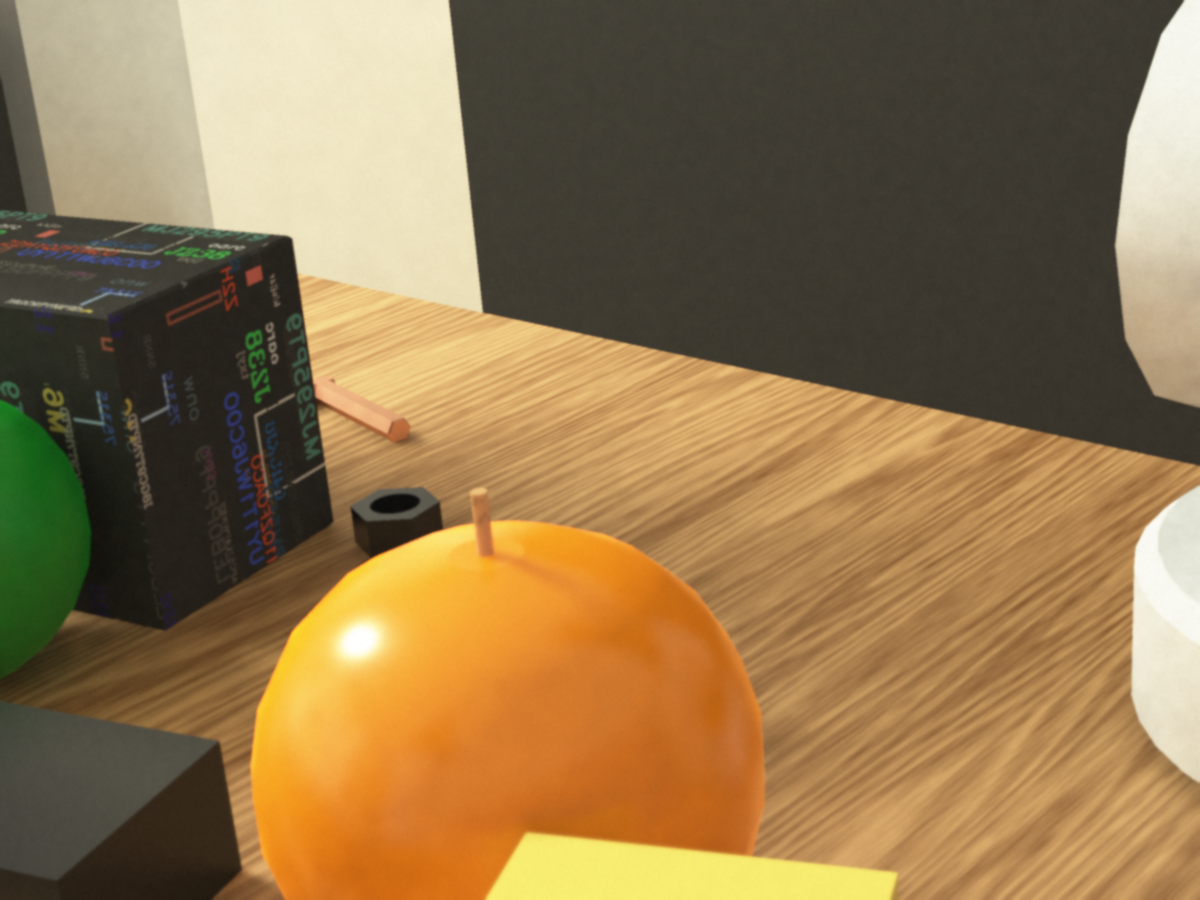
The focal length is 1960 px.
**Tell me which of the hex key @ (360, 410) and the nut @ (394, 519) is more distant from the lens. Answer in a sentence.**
Depth comparison of the hex key @ (360, 410) and the nut @ (394, 519): the farther is the hex key.

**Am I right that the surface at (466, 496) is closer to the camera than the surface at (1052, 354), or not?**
Yes

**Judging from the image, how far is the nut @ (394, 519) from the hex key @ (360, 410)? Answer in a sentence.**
The actual distance between the nut @ (394, 519) and the hex key @ (360, 410) is close to 9.2 cm.

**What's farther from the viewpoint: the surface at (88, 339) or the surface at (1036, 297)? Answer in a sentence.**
Of the two, the surface at (88, 339) and the surface at (1036, 297), the farther is the surface at (1036, 297).

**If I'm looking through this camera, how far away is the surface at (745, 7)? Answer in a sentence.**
Along the camera's viewing axis, the surface at (745, 7) is 78.4 cm out.

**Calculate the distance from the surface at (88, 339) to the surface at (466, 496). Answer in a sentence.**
Measured point to point, the surface at (88, 339) and the surface at (466, 496) are 11.7 cm apart.

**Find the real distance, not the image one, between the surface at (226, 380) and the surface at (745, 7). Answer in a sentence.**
distance from the surface at (226, 380) to the surface at (745, 7) is roughly 39.6 cm

